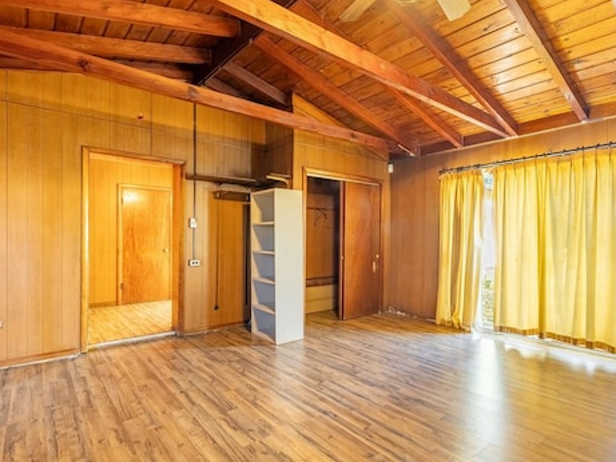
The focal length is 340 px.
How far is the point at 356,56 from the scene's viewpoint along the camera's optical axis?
2873 millimetres

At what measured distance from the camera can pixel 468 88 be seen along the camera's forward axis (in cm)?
358

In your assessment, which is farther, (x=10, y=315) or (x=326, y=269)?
(x=326, y=269)

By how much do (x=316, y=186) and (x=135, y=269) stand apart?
3.83m

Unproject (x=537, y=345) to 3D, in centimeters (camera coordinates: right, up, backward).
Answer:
(283, -141, -400)

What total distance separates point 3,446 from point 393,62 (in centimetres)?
452

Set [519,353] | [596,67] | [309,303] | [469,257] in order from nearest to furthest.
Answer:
[596,67], [519,353], [469,257], [309,303]

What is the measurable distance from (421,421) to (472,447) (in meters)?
0.39

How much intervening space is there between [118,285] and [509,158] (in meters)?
6.81

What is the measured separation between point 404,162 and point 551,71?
272 cm

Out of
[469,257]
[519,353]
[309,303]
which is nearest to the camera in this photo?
[519,353]

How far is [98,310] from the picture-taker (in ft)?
19.6

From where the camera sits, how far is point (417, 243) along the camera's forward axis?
5.50m

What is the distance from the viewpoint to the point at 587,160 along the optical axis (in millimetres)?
3736

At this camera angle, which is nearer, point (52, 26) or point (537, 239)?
point (52, 26)

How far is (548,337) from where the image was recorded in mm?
3967

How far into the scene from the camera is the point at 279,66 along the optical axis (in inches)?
169

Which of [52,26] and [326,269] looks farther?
[326,269]

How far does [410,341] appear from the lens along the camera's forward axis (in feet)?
14.0

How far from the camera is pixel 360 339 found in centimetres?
434

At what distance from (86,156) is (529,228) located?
5.35 m

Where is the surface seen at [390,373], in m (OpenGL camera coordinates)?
(0.83, -1.42, -3.27)

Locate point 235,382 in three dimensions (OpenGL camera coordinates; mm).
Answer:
(-663, -1409, -3085)
